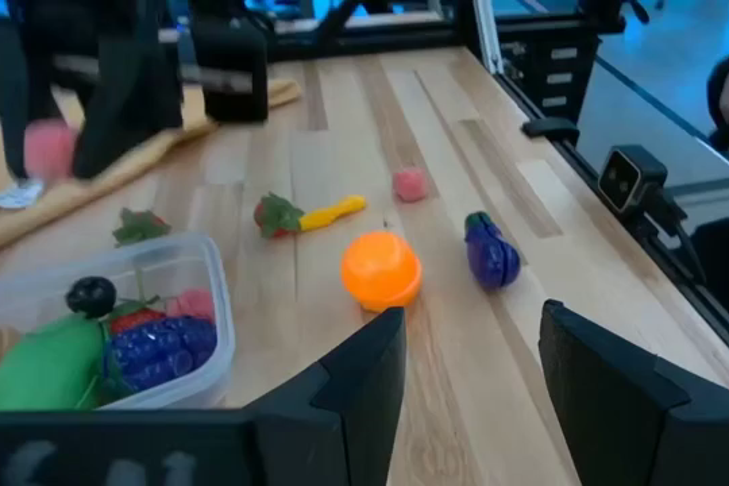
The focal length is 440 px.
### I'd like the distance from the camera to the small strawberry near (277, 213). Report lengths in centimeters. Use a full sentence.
The small strawberry near (277, 213) has a depth from the camera of 34.8 centimetres.

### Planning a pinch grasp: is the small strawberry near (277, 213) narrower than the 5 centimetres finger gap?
Yes.

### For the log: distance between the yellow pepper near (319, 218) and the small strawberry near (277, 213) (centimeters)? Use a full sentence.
A straight line from the yellow pepper near (319, 218) to the small strawberry near (277, 213) would be 3.5 centimetres long.

